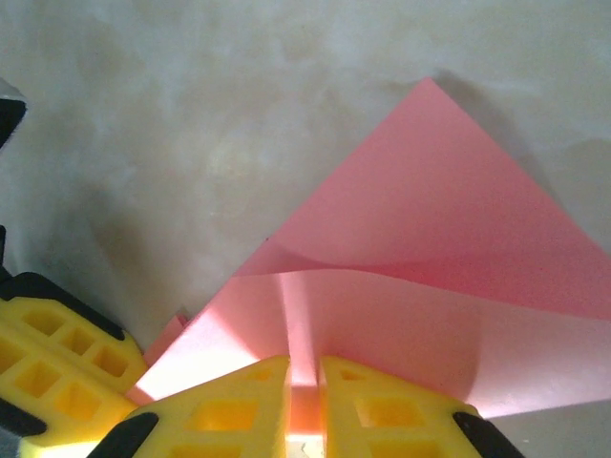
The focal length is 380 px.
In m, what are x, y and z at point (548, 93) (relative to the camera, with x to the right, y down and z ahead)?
(0.048, -0.028, 0.073)

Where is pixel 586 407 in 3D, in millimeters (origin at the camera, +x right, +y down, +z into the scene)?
(56, 35, 75)

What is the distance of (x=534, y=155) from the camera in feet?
0.246

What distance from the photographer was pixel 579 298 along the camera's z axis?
67 millimetres

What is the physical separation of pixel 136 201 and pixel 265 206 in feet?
0.170

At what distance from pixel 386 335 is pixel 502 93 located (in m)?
0.056

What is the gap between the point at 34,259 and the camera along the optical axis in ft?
0.519

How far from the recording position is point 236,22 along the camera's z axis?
103mm

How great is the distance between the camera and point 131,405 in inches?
4.35

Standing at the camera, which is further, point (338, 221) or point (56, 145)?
point (56, 145)

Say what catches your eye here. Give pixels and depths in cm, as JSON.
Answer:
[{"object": "paper", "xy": [431, 247], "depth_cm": 7.7}]

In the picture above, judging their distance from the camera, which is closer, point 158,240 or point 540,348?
point 540,348

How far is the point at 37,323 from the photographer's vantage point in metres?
0.116

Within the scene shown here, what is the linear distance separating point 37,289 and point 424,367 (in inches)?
4.81

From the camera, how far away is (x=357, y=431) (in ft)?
0.193

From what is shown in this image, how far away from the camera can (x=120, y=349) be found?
0.126 metres

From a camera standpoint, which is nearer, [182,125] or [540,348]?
[540,348]
